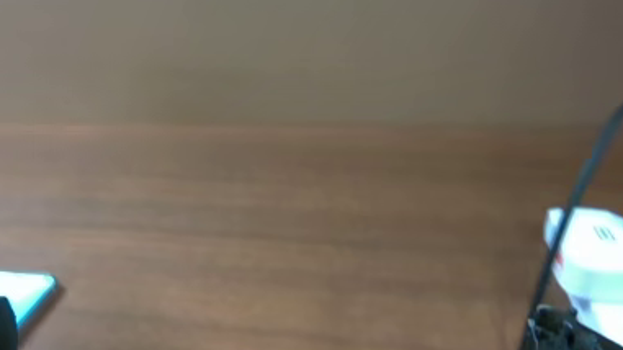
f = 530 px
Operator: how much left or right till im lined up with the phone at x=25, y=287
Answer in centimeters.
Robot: 18.5 left
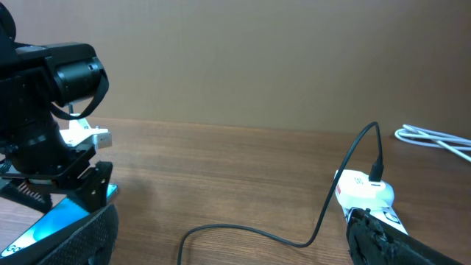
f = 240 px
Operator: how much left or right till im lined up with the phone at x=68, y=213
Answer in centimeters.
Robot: 23.9 left
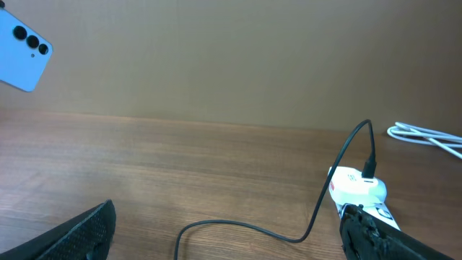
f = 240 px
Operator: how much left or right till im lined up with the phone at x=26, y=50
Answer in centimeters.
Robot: 23.7 left
